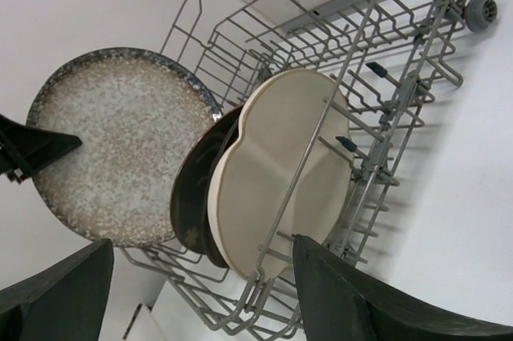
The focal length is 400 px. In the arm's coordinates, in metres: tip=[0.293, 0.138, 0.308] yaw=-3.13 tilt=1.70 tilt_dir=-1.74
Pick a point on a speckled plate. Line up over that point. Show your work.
Speckled plate: pixel (119, 155)
Where the gripper would land: below the picture
Error right in the picture ≈ -0.222 m
Error up in the picture ≈ 0.356 m
Picture right, in the arm's axes = (cos(yaw), sin(yaw)) = (cos(-3.13), sin(-3.13)) = (-1.000, -0.012)
Picture up, in the arm's axes = (-sin(yaw), cos(yaw)) = (0.012, -1.000)
Move = error right × picture right + error up × picture up = -0.222 × (-1.000, -0.012) + 0.356 × (0.012, -1.000) = (0.226, -0.353) m
Goal = tip + move = (0.293, 0.138) + (0.226, -0.353) = (0.519, -0.215) m
Distance to move = √(0.226² + (-0.353)²) = 0.419 m
Lined up to begin with (within 0.02 m)? 0.419 ≥ 0.02, so no
